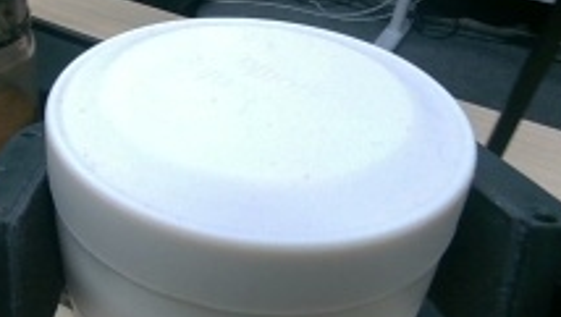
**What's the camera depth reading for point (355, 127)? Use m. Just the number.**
0.078

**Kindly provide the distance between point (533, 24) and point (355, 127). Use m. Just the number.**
2.022

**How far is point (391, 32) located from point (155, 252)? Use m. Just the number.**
1.840

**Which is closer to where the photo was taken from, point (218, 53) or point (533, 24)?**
point (218, 53)

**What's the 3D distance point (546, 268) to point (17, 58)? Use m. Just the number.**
0.222

